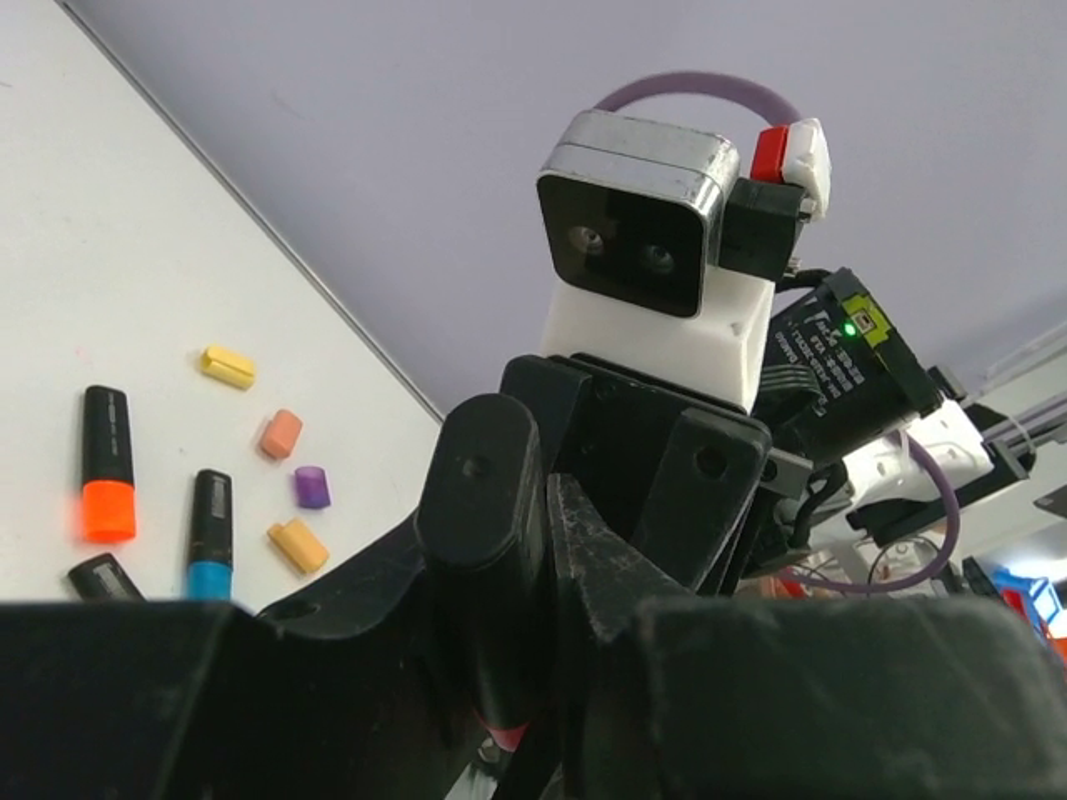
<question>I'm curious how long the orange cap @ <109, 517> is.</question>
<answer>Approx. 36 millimetres.</answer>
